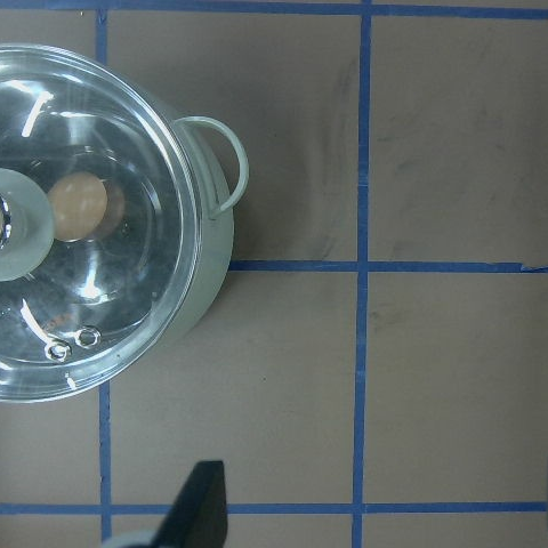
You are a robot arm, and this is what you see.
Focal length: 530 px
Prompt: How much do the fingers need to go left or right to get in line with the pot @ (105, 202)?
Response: Left: 203 mm.

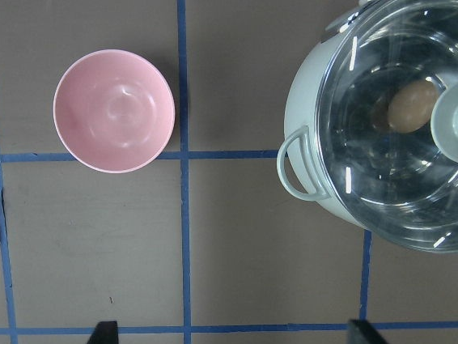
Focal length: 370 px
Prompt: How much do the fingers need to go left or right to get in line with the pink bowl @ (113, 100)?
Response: Left: 119 mm.

